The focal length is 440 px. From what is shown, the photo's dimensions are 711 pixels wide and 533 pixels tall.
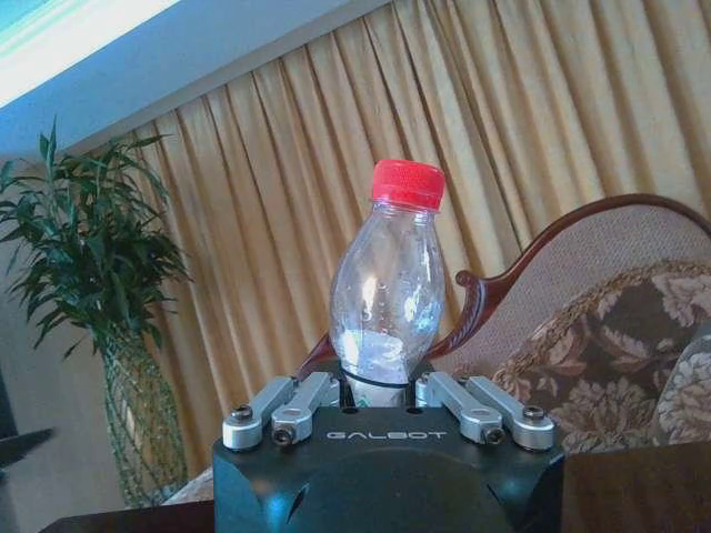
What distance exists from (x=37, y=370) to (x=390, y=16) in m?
2.704

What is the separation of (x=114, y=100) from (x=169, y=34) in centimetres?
60.8

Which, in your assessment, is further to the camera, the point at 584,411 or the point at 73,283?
the point at 73,283

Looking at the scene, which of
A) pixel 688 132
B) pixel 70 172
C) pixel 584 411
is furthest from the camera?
pixel 70 172

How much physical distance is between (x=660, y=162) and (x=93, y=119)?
2812 mm

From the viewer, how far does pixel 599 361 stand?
1.233 meters

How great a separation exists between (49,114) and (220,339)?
4.835 ft

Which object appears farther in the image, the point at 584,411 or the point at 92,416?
the point at 92,416

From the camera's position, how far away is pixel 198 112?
2.584 meters

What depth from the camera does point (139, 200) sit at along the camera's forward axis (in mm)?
2160

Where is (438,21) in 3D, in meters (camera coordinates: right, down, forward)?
(0.427, -1.218, 2.119)

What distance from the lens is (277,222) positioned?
2470 mm

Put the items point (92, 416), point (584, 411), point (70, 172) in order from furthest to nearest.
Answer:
point (92, 416), point (70, 172), point (584, 411)

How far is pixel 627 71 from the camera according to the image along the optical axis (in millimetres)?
1911

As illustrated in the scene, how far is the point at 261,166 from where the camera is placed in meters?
2.475

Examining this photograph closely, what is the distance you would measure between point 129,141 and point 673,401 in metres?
2.984

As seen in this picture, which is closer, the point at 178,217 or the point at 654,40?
the point at 654,40

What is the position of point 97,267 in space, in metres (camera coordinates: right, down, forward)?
(-1.136, -0.012, 1.932)

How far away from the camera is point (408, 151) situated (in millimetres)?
2215

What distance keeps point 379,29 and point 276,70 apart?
60.7 centimetres

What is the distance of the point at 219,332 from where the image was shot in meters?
2.645

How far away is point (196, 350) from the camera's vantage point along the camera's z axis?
267.9 cm

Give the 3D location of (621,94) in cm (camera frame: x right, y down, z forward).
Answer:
(120.7, -78.2, 192.7)
